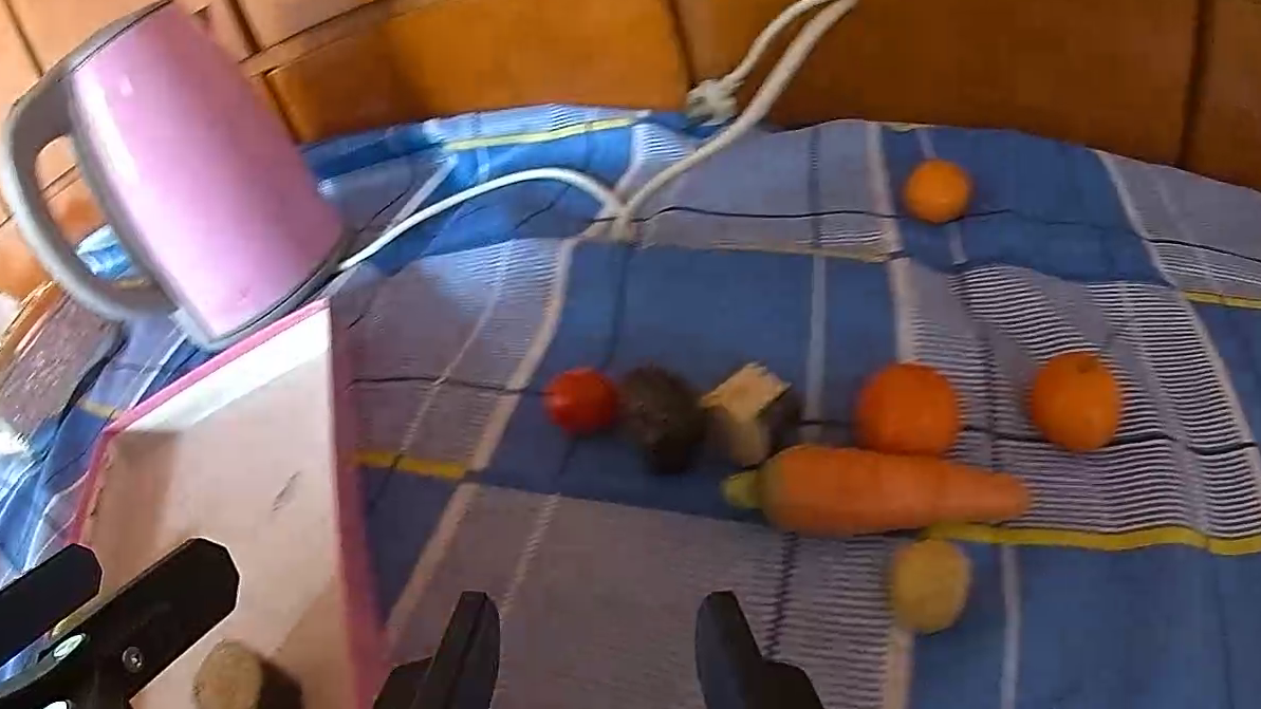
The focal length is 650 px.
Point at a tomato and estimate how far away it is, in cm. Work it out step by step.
Pixel: (581, 399)
Edges: (576, 369), (587, 437)
Span in the image = sqrt((587 - 576)^2 + (437 - 369)^2) = 69 px
Real span ≈ 2.7 cm
Depth = focal length * real span / span in the image = 650 * 2.7 / 69 = 25.4 cm
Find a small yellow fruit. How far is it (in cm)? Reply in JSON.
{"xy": [928, 584], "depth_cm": 17.3}
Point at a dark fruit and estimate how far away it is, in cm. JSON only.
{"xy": [664, 415], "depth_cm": 22.8}
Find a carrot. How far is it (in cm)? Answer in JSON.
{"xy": [886, 489], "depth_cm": 19.4}
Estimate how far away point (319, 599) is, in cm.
23.6
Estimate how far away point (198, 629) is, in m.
0.113
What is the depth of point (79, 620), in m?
0.093
